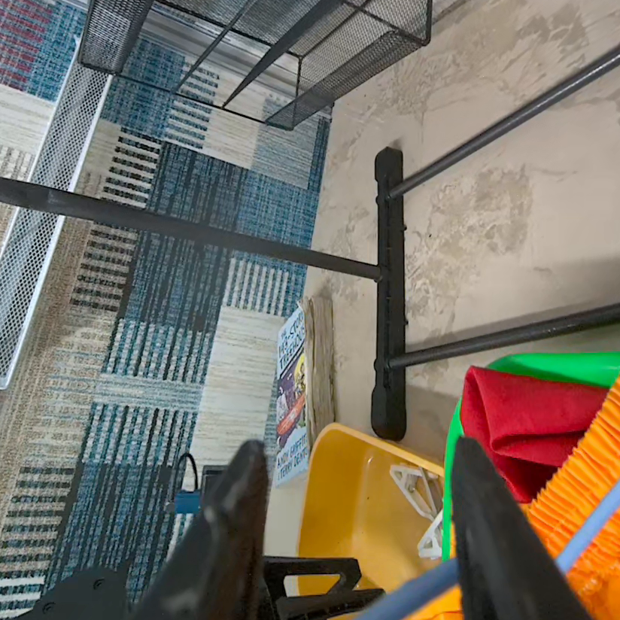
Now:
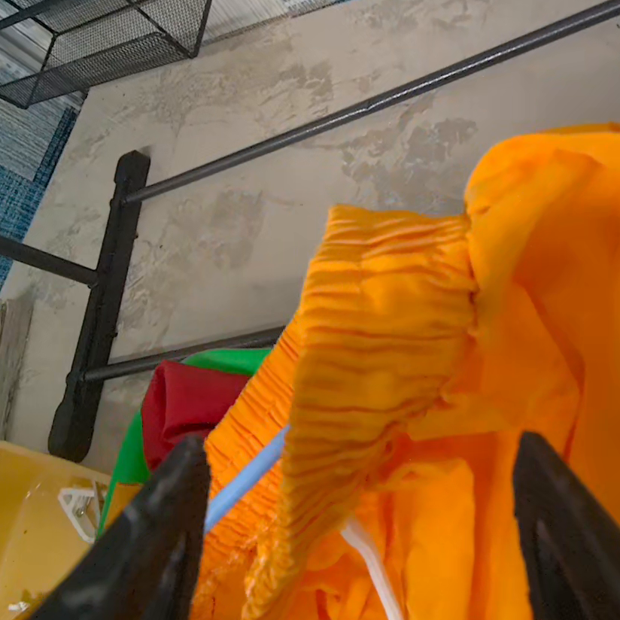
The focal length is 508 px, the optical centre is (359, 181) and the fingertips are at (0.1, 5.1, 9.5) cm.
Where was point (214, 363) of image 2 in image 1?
[527, 369]
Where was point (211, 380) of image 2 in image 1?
[529, 388]
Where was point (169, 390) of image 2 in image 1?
[485, 398]
